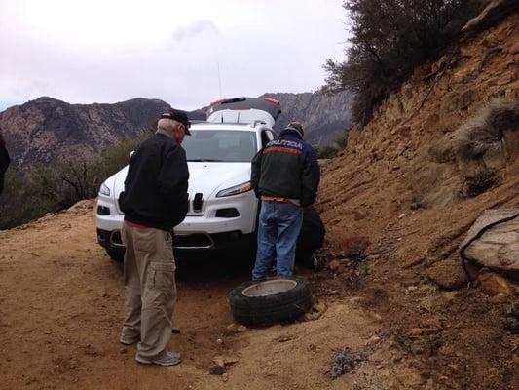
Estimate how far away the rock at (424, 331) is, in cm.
386.3
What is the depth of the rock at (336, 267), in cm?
601.6
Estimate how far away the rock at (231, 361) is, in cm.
411.5
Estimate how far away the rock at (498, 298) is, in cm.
393.2
